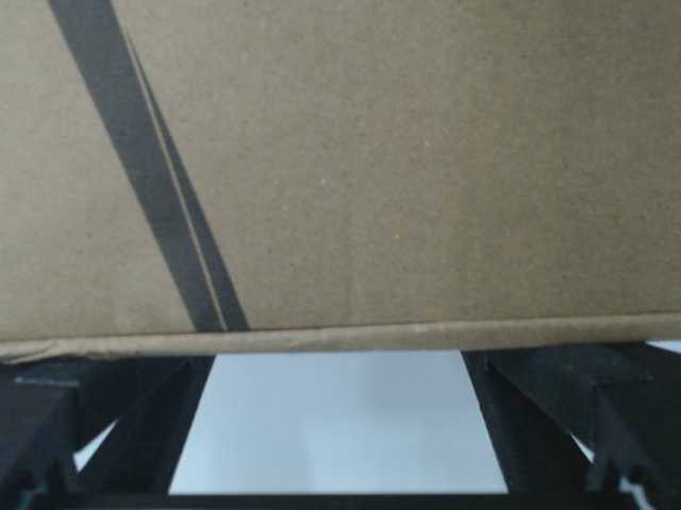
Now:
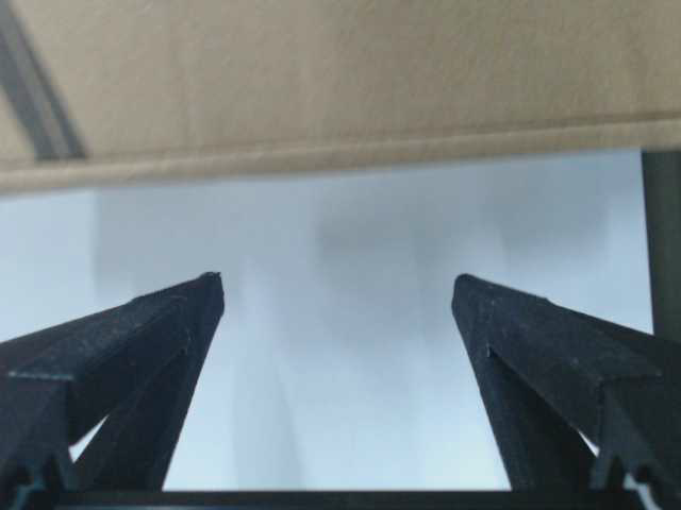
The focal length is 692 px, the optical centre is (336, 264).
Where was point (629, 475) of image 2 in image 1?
on the gripper
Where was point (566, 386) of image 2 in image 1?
on the gripper
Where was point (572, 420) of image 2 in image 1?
on the gripper
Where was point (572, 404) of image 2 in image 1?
on the gripper
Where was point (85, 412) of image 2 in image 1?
on the gripper
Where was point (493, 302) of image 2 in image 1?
on the gripper
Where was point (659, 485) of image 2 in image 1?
on the gripper
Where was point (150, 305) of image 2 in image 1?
on the gripper
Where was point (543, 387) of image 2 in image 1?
on the gripper
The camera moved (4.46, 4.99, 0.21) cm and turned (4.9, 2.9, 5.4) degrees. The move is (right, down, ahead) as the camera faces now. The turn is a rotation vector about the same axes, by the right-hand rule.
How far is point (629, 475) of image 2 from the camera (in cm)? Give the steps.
In image 1: it moves with the camera, so can't triangulate
Estimated depth ~ 8.1 cm
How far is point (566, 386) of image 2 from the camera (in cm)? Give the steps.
In image 1: it moves with the camera, so can't triangulate
Estimated depth ~ 9.7 cm
